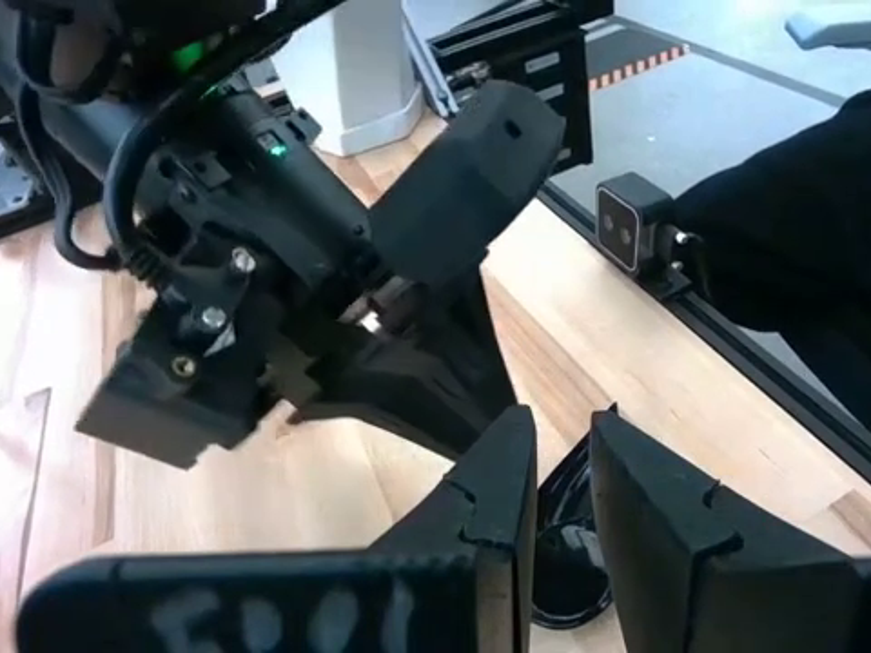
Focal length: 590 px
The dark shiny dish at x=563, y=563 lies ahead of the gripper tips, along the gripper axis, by 9 cm.
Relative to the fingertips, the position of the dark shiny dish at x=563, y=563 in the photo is lower.
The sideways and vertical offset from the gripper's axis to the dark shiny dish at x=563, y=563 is 1 cm right and 11 cm down.
